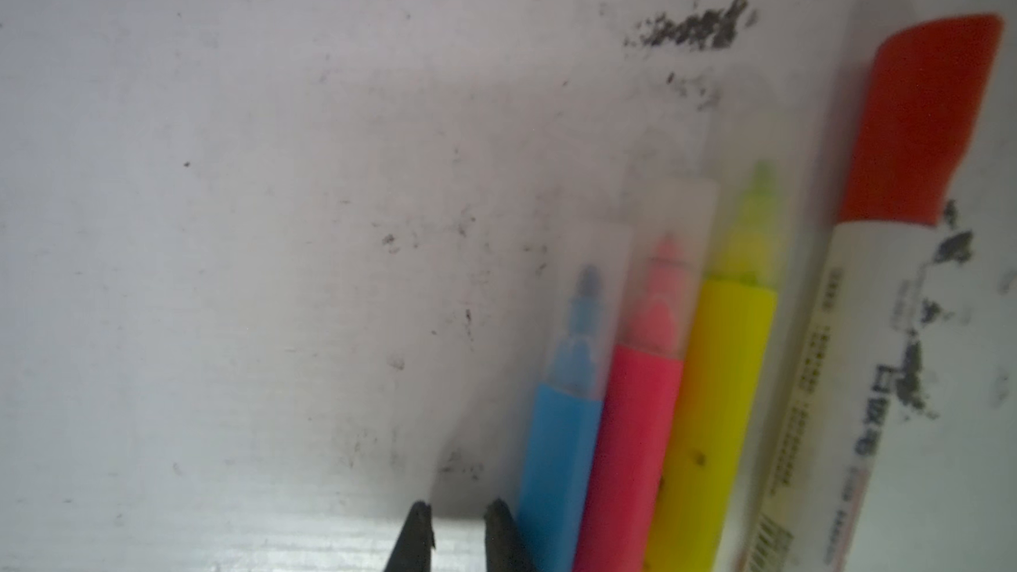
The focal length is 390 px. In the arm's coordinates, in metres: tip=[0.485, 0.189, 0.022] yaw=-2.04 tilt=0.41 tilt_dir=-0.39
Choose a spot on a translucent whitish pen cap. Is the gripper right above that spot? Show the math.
Translucent whitish pen cap: at (594, 251)
Going straight down, the gripper lands at: (456, 502)
Gap right in the picture: about 0.033 m
Gap up in the picture: about 0.061 m
Picture right, in the arm's axes = (cos(yaw), sin(yaw)) = (cos(-2.04), sin(-2.04)) = (-0.452, -0.892)
Picture up, in the arm's axes = (-sin(yaw), cos(yaw)) = (0.892, -0.452)
Move = gap right * picture right + gap up * picture up = 0.033 * (-0.452, -0.892) + 0.061 * (0.892, -0.452) = (0.039, -0.057) m
Target = tip + move = (0.485, 0.189) + (0.039, -0.057) = (0.524, 0.132) m
Distance to move = sqrt(0.039^2 + (-0.057)^2) = 0.069 m
Lined up (within 0.02 m)? 0.069 >= 0.02, so no
